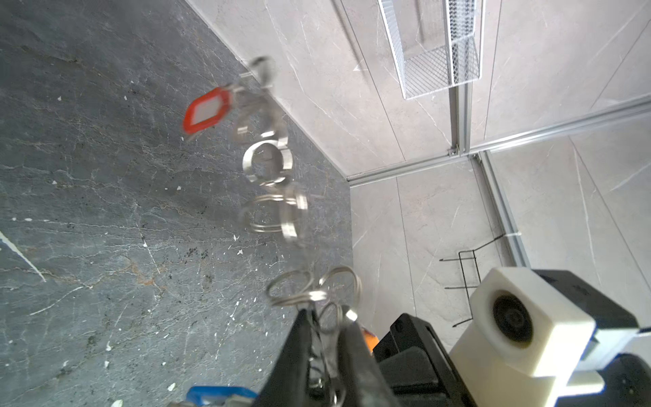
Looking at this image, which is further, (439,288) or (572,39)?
(439,288)

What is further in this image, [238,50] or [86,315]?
[238,50]

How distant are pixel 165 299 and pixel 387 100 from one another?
0.605 m

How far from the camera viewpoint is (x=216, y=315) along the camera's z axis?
1.056 ft

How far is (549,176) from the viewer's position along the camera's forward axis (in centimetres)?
66.8

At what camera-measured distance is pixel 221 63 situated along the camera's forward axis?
16.77 inches

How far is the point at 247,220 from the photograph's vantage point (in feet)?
1.329

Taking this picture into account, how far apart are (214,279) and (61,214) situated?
0.576ft

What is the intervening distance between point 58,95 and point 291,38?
37.1cm

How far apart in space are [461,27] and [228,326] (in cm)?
61.5

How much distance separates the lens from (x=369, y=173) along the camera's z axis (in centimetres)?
92.9

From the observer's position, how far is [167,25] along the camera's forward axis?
0.341 meters

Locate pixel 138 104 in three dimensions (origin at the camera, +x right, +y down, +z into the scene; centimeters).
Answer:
(-23.4, -10.3, 28.5)

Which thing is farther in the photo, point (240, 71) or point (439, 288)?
point (439, 288)

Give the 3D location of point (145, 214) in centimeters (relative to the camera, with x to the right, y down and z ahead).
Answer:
(-21.2, 2.4, 26.9)

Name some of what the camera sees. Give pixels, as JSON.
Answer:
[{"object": "keyring", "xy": [268, 165]}, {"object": "red plastic-bodied key", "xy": [208, 111]}, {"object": "blue plastic-bodied key", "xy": [218, 392]}]

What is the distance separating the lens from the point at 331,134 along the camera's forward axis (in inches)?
28.60

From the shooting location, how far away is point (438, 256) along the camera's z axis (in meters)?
0.736
